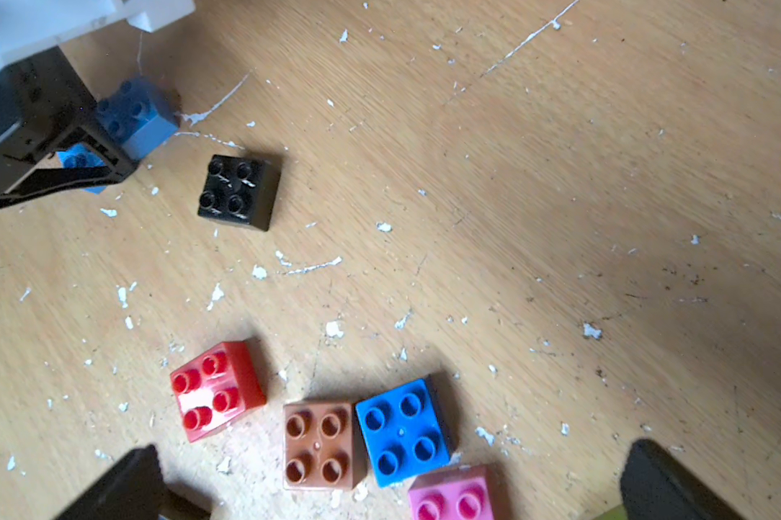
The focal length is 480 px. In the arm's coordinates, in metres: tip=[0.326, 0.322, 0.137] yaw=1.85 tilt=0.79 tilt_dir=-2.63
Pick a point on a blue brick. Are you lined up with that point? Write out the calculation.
Blue brick: pixel (402, 430)
Where the gripper would land if it went straight down: (442, 411)
Error right in the image ≈ -0.016 m
Error up in the image ≈ -0.007 m
Image right, in the arm's axes = (cos(yaw), sin(yaw)) = (cos(1.85), sin(1.85)) = (-0.276, 0.961)
Image up, in the arm's axes = (-sin(yaw), cos(yaw)) = (-0.961, -0.276)
Move = error right × image right + error up × image up = -0.016 × (-0.276, 0.961) + (-0.007) × (-0.961, -0.276) = (0.011, -0.013) m
Goal = tip + move = (0.326, 0.322) + (0.011, -0.013) = (0.337, 0.309) m
Length of the move = √(0.011² + (-0.013)²) = 0.017 m
Lined up (within 0.02 m)? 0.017 < 0.02, so yes
